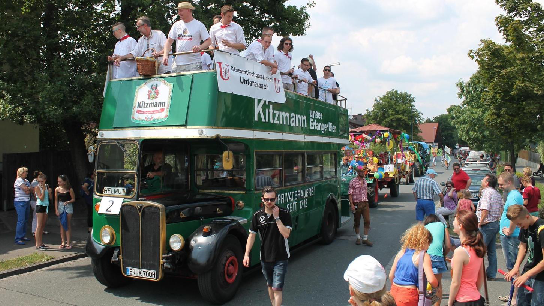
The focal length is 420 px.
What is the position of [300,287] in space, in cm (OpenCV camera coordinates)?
(46, 216, 681)

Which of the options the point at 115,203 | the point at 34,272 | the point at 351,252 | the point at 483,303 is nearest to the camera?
the point at 483,303

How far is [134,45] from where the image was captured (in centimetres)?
776

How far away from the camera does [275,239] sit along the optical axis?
5.28 m

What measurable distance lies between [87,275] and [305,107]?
535 cm

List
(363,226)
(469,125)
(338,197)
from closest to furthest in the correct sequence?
(338,197), (363,226), (469,125)

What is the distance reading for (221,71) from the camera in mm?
6305

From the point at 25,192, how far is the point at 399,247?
8489mm

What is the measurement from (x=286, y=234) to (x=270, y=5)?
10829 mm

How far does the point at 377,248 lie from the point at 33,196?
8.18 meters

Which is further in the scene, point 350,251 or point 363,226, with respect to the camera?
point 363,226

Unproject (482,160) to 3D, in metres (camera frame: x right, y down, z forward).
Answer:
(16.76, 0.61, 33.75)

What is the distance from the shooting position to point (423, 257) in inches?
159

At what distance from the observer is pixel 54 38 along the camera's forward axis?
1074 centimetres

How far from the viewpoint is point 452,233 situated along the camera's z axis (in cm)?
1048

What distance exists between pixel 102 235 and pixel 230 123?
2.52 m

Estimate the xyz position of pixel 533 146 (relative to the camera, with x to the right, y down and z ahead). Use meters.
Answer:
(29.04, -0.73, 47.09)

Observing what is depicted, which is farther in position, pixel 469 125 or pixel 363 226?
pixel 469 125

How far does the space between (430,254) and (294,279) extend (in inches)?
112

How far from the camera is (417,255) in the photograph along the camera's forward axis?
13.4 feet

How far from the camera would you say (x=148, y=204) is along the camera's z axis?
590 centimetres

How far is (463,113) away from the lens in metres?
39.8

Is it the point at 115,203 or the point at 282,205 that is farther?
the point at 282,205
